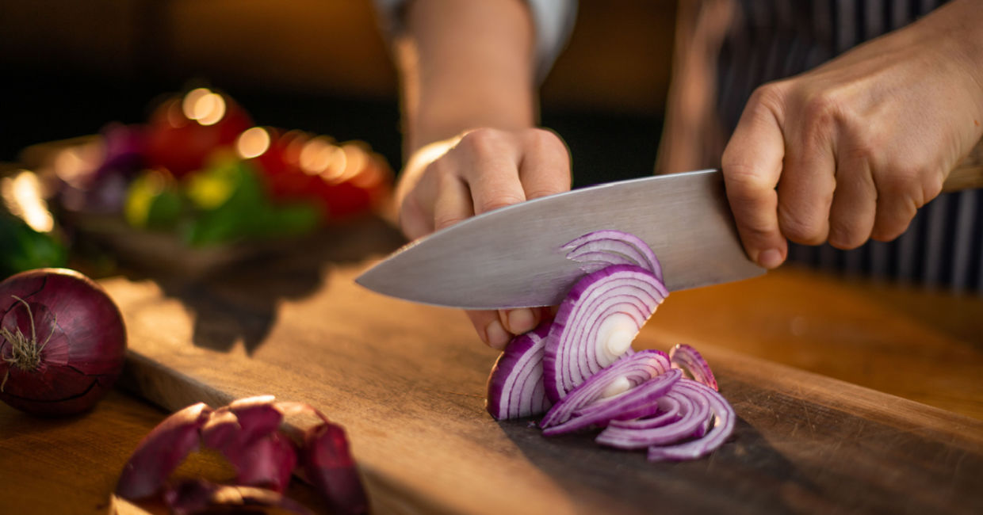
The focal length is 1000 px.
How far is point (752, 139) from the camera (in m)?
0.457
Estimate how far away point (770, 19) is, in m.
0.663
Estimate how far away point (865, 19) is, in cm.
60.8
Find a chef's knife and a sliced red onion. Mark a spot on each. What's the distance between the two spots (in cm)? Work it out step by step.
Chef's knife: pixel (551, 223), depth ~ 45.8 cm
Sliced red onion: pixel (598, 324), depth ~ 44.4 cm
Gap across the image ~ 5.0 cm
Depth gap = 45.8 - 44.4 = 1.4 cm
Straight-line distance = sqrt(gap across the image**2 + depth gap**2) = sqrt(5.0**2 + 1.4**2) = 5.2 cm
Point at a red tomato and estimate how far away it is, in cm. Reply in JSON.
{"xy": [193, 131], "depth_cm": 81.2}
